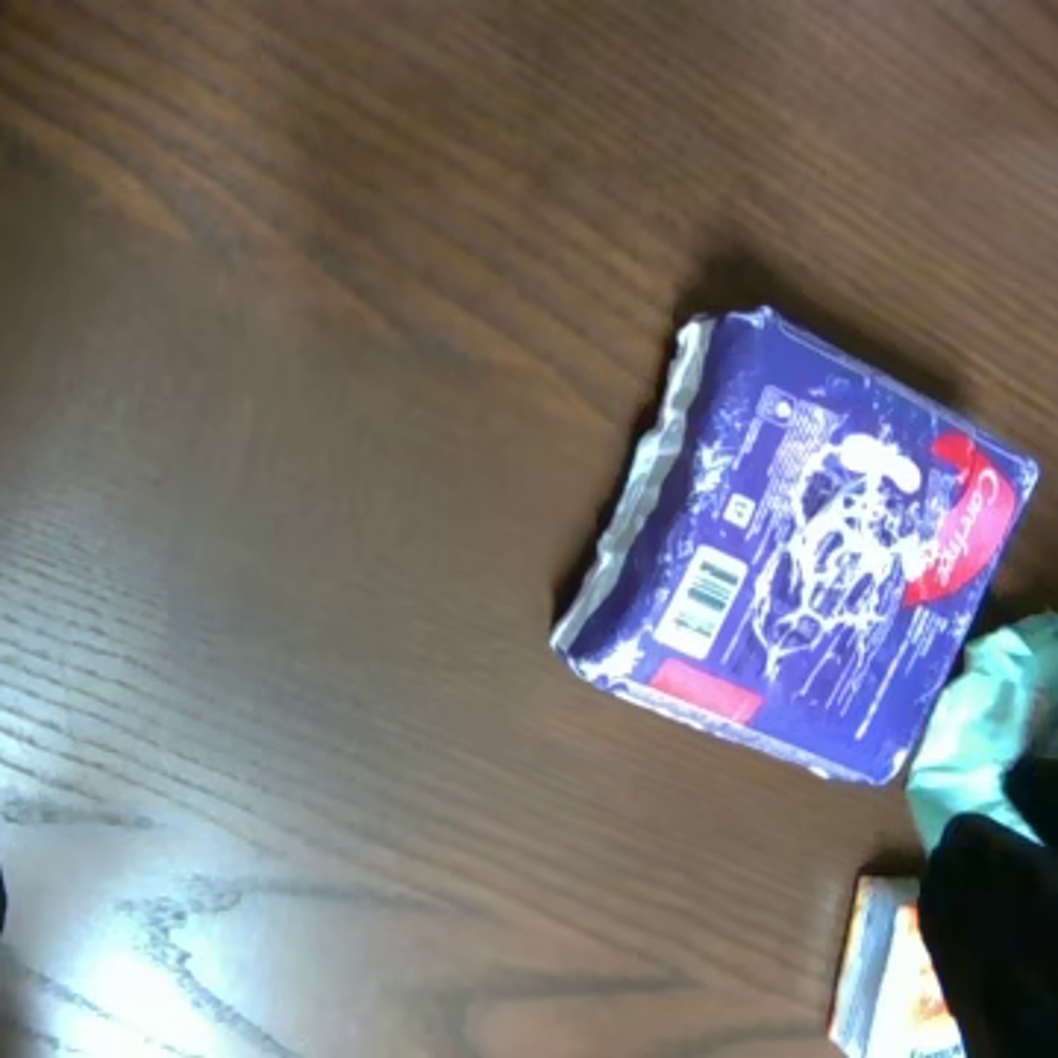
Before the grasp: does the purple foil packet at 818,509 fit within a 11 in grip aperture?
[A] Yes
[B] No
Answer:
A
